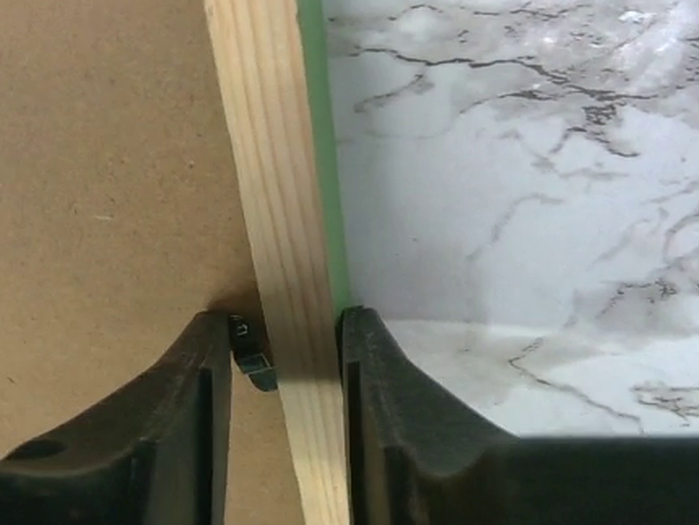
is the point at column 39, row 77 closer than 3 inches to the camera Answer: nope
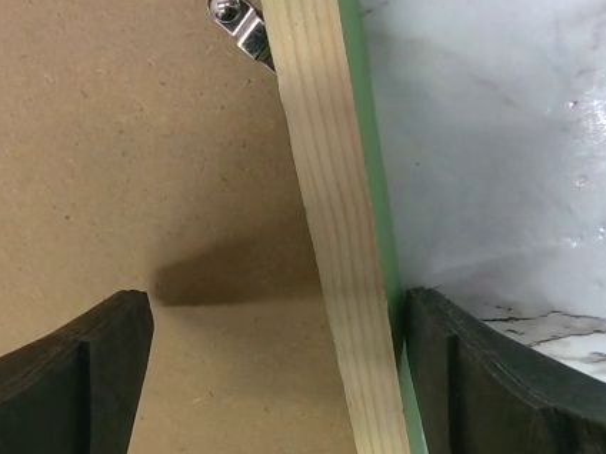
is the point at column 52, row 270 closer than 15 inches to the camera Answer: yep
